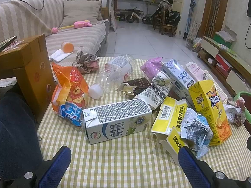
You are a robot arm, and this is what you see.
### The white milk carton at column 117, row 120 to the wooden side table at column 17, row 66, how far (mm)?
242 mm

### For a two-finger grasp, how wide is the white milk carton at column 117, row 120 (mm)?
61 mm

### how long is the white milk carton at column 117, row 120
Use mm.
110 mm

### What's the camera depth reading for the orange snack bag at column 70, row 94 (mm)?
233 mm

